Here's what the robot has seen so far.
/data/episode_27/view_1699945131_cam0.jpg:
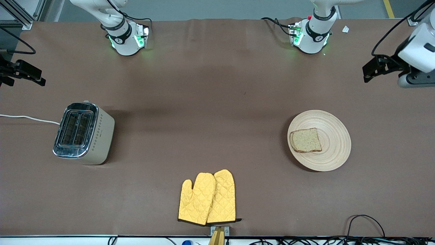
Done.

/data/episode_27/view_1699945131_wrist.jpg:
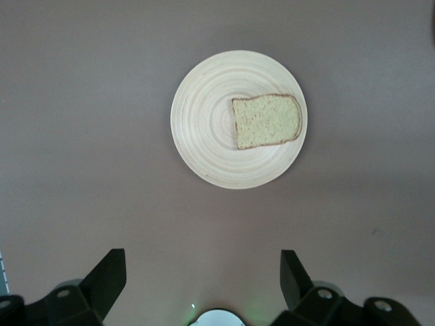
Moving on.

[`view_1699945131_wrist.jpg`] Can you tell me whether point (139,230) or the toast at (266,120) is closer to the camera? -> The toast at (266,120).
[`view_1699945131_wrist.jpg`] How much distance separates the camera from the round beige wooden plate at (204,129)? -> Approximately 62.3 cm.
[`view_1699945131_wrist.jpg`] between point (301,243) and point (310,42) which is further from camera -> Point (301,243).
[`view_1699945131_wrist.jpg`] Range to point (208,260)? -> Approximately 70.9 cm.
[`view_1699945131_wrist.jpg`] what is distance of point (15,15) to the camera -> Approximately 62.2 cm.
